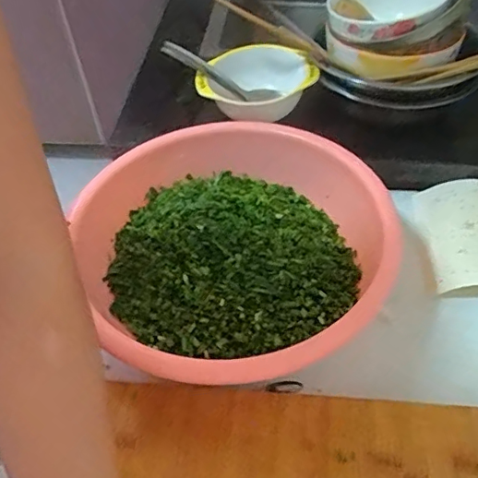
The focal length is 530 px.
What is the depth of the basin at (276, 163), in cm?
50.5
